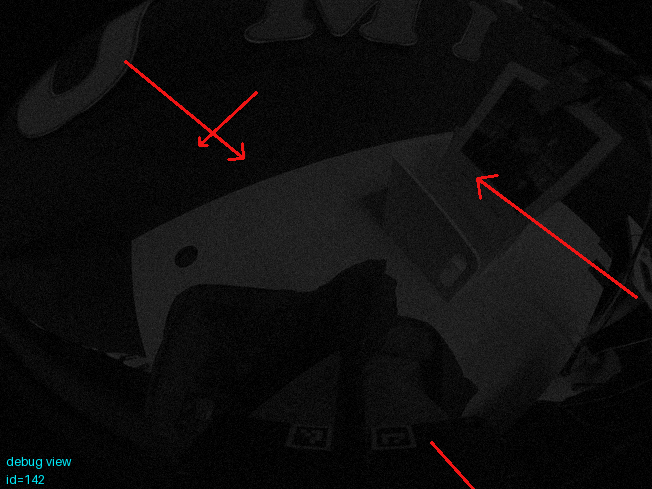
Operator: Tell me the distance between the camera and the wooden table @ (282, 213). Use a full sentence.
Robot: From where the picture was taken, the wooden table @ (282, 213) is about 52.4 cm away.
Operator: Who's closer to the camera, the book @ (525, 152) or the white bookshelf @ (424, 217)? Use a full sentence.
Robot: Measured from the camera, the closer of the book @ (525, 152) and the white bookshelf @ (424, 217) is the book.
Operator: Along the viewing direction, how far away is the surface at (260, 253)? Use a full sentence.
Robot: The surface at (260, 253) has a depth from the camera of 46.1 cm.
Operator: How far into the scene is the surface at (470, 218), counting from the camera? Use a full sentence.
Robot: The surface at (470, 218) has a depth from the camera of 36.5 cm.
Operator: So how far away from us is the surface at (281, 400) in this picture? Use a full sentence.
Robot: The range from the camera to the surface at (281, 400) is 8.6 cm.
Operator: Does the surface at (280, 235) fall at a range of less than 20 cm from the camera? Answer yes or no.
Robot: no
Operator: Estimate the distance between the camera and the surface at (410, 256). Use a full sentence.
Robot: From where the picture was taken, the surface at (410, 256) is about 44.9 cm away.
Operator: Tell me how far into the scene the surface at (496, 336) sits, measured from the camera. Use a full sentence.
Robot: The surface at (496, 336) lies at roughly 34.2 cm from the camera.
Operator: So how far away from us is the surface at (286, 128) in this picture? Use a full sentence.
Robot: The surface at (286, 128) sits 48.1 cm from the camera.
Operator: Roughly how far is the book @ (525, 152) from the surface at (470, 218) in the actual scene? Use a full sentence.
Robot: The estimated distance from the surface at (470, 218) to the book @ (525, 152) is 17.5 cm.
